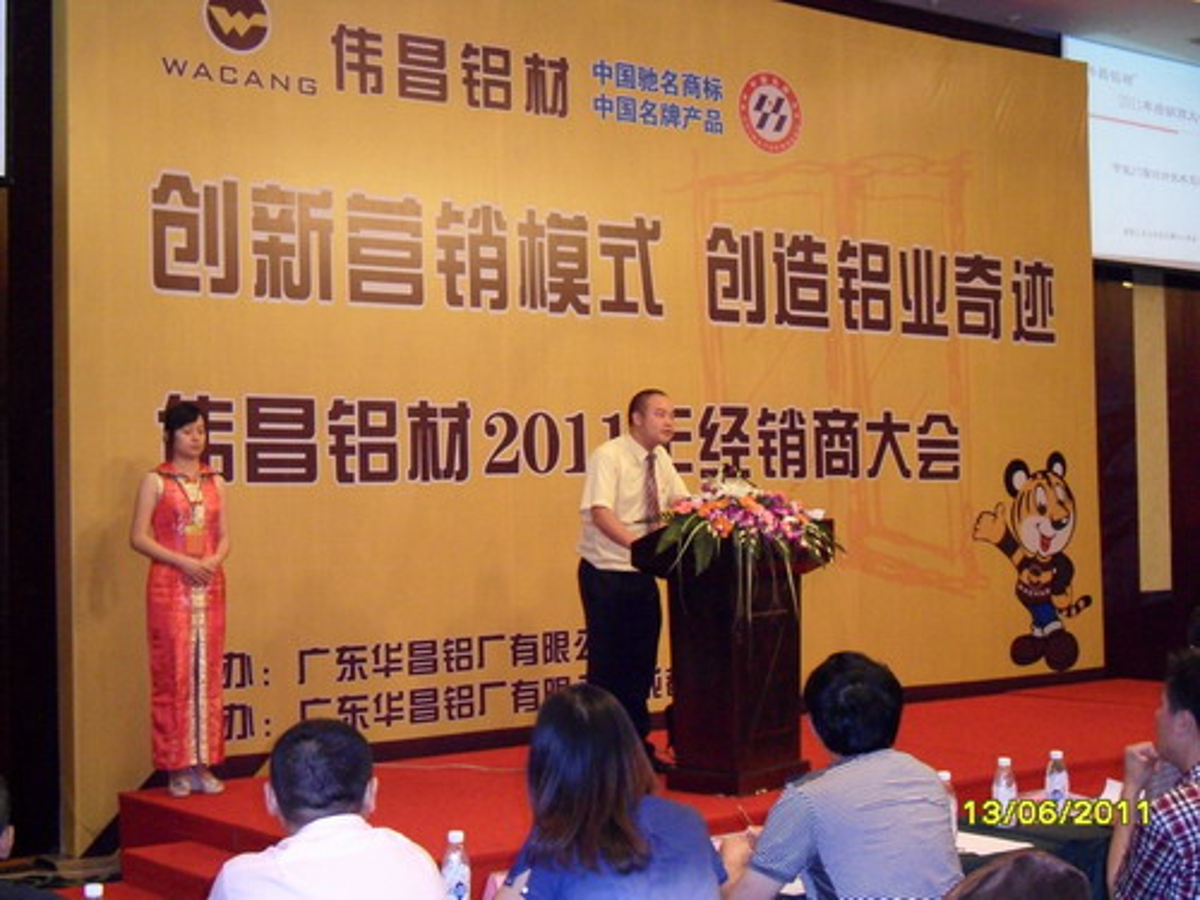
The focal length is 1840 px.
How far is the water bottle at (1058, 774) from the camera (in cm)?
462.0
